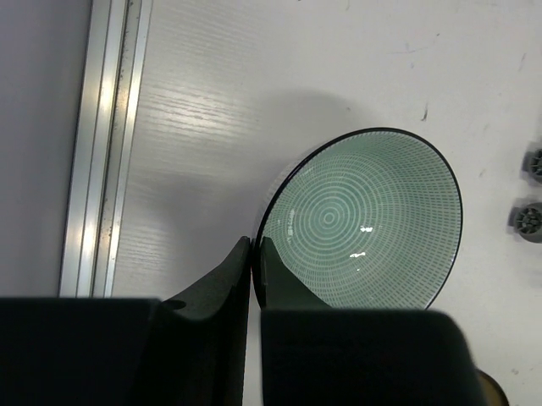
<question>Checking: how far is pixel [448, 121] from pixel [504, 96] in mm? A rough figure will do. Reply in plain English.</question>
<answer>Straight-line distance, pixel [448, 121] to pixel [504, 96]: 61 mm.</answer>
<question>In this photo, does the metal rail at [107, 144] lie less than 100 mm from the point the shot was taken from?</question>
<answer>no</answer>
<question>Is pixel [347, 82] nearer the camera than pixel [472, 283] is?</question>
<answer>yes</answer>
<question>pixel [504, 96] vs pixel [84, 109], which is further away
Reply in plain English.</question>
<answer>Of pixel [504, 96] and pixel [84, 109], the one sitting further away is pixel [504, 96].</answer>
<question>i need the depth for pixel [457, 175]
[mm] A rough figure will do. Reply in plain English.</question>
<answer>From the viewpoint of this photo, pixel [457, 175] is 288 mm away.</answer>
